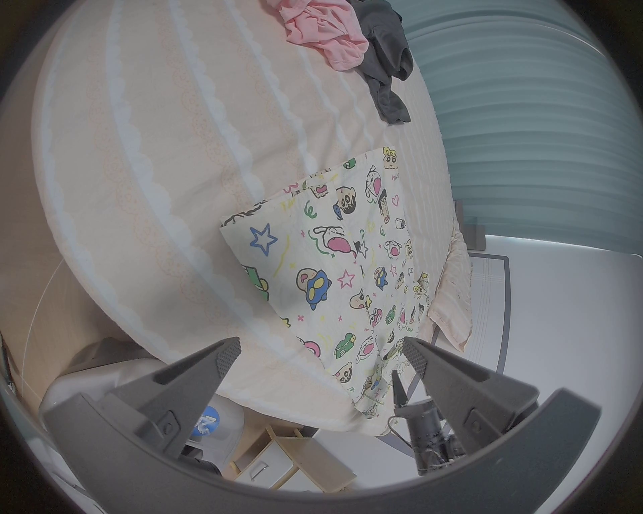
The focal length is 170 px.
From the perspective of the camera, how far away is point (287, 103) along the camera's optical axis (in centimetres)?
15.4

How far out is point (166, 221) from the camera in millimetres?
101

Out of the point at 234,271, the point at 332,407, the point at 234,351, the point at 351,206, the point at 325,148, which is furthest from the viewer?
the point at 332,407

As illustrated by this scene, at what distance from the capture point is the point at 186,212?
0.11m

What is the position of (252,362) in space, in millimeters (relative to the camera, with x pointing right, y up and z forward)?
(-73, -112, 160)

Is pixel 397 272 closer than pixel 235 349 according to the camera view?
No

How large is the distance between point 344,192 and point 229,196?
0.468 feet

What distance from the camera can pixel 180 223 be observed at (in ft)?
0.36

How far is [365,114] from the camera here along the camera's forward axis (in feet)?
0.82

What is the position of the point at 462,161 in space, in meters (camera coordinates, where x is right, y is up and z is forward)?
(1.115, 0.756, 1.018)

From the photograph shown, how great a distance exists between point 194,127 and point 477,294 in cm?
144.8

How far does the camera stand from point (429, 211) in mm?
535

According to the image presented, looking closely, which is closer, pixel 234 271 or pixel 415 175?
pixel 234 271

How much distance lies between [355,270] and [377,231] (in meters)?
0.10

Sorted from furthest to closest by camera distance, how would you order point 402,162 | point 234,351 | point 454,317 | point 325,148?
point 454,317 > point 402,162 > point 325,148 > point 234,351

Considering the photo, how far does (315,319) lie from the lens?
0.667 feet

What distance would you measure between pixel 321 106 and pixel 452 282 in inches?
36.04

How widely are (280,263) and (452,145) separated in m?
1.59

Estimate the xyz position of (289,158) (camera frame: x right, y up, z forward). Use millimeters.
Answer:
(-33, 105, 168)

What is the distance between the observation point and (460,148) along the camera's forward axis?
0.96m

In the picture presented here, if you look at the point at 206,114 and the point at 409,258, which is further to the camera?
the point at 409,258

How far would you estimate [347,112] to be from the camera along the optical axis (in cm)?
21.8
